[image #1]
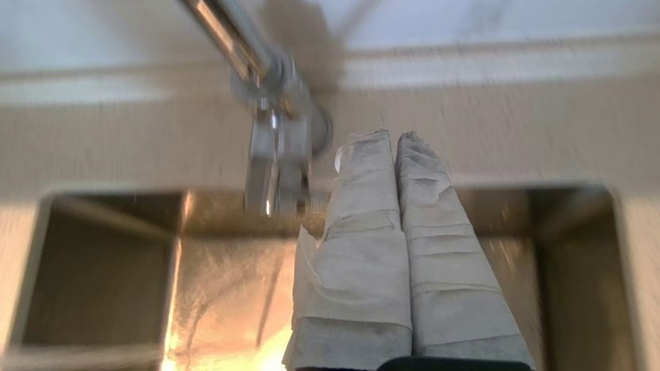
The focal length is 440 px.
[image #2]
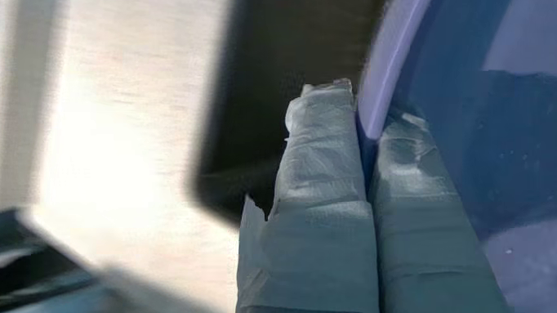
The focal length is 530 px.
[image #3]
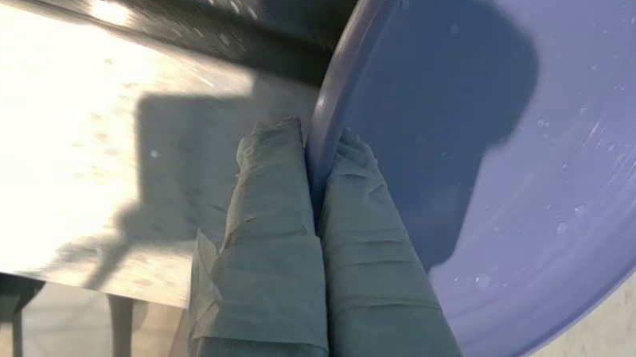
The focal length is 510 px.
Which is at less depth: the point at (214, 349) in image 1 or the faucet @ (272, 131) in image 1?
the faucet @ (272, 131) in image 1
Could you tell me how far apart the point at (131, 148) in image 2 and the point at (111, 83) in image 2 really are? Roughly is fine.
roughly 5 cm
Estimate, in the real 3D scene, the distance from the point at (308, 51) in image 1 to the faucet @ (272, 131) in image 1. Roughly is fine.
roughly 9 cm
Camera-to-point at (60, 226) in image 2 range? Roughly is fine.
roughly 46 cm
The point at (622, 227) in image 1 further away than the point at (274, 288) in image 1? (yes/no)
no
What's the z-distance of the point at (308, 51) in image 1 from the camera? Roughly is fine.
roughly 37 cm
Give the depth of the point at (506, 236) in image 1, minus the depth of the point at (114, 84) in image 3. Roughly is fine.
36 cm
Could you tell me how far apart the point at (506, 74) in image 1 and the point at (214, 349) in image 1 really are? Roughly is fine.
roughly 50 cm
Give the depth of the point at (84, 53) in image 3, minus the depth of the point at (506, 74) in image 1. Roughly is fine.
-20 cm
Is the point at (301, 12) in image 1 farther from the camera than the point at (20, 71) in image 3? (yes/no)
yes
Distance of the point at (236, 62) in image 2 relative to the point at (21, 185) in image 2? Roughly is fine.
roughly 25 cm
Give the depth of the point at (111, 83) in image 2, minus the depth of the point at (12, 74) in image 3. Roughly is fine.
23 cm
